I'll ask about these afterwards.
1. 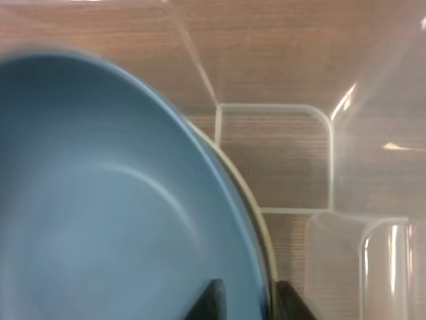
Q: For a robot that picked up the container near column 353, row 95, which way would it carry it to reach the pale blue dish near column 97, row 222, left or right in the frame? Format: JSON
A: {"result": "left"}
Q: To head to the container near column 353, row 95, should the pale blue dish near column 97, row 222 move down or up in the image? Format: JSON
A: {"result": "up"}
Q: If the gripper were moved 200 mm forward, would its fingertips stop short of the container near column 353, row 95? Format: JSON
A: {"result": false}
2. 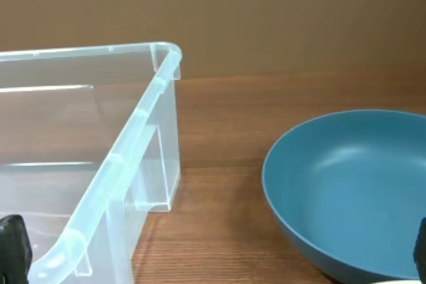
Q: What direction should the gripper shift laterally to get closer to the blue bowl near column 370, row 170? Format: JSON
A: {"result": "right"}
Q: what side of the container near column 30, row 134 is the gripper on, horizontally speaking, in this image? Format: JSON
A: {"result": "right"}
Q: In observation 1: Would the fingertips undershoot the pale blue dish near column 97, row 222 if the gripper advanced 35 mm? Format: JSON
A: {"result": true}
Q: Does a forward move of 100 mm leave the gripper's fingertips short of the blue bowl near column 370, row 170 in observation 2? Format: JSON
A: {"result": true}
